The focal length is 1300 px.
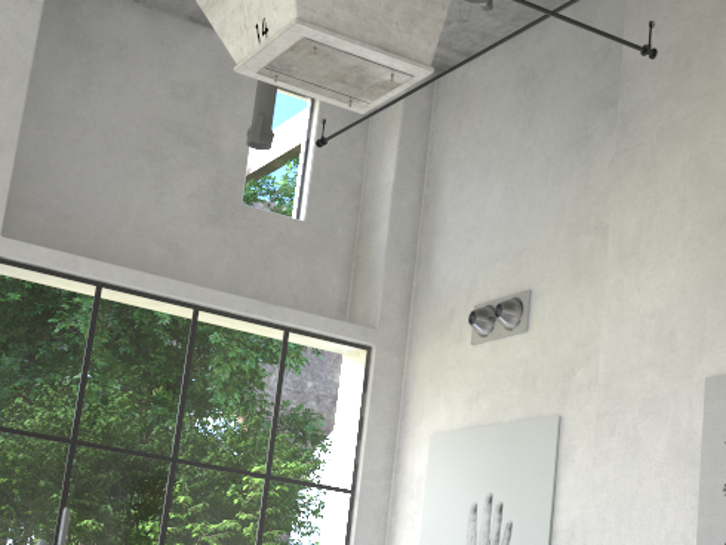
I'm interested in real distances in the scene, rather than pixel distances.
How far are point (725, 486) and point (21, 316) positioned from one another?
2468 centimetres

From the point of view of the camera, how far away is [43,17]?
1508 centimetres

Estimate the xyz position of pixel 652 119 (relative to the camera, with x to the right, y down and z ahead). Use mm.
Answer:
(2634, -1387, 11947)

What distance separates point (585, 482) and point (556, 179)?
3.38 metres

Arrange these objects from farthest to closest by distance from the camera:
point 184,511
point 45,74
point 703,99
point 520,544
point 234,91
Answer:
point 184,511
point 234,91
point 45,74
point 520,544
point 703,99

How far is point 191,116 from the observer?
1579 cm

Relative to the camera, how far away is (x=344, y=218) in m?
16.6

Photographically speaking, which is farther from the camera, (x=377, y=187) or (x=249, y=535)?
(x=249, y=535)

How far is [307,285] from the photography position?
16.1 metres

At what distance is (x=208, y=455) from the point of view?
33.3 m

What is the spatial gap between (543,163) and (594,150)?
88 cm

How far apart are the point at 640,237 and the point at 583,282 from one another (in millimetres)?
1421

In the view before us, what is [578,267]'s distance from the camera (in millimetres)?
13134

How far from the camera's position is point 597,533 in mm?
11202

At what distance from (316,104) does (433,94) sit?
1.50 meters

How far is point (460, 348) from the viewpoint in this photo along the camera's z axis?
48.3 ft

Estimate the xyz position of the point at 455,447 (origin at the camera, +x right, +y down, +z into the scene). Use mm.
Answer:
(1018, 1934, 14239)

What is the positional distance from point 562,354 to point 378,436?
312 centimetres

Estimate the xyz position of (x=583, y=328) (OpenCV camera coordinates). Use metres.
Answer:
(2.17, 0.55, 12.83)

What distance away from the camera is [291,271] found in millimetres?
16054

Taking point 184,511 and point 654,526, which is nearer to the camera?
point 654,526

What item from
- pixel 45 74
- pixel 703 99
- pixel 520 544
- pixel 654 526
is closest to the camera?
pixel 654 526
